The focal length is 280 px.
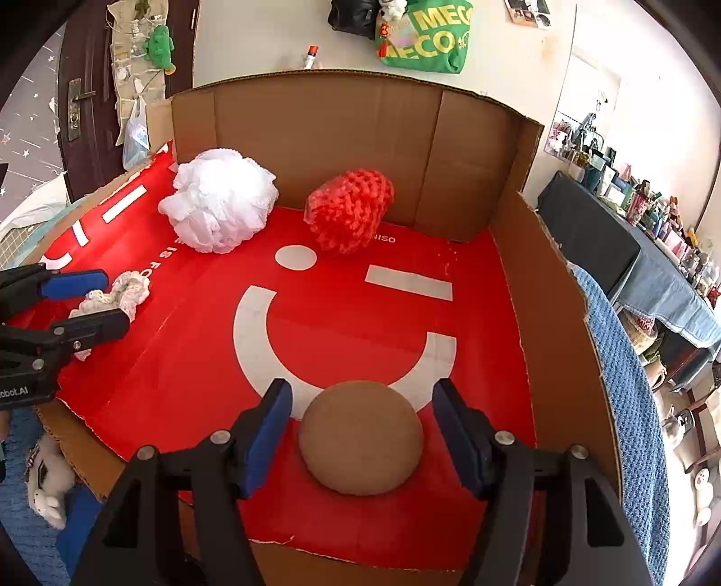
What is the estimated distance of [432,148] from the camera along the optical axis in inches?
7.39

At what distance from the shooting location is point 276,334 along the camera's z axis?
0.151 m

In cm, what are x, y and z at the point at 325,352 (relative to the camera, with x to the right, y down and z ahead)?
(-1.9, 2.1, 14.8)

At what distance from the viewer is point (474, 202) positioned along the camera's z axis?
0.695 ft

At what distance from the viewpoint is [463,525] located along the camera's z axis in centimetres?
8.7

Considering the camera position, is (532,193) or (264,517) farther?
(532,193)

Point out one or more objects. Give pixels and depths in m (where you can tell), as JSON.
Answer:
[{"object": "small white plush toy", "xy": [47, 487]}, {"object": "blue blanket", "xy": [631, 406]}, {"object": "cardboard box", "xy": [514, 287], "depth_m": 0.158}]

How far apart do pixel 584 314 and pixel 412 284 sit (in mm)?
128

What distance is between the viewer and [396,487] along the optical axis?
101 mm

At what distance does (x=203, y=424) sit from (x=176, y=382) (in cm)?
3.0

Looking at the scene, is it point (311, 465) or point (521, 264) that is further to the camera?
point (521, 264)

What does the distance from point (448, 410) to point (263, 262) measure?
0.161m

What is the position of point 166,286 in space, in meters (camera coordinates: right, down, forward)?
(-0.143, -0.020, 0.165)

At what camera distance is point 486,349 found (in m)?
0.153

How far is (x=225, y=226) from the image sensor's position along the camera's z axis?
17.3cm

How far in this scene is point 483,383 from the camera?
13.8 cm

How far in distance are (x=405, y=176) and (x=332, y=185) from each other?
66 millimetres

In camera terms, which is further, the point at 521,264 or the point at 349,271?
the point at 349,271
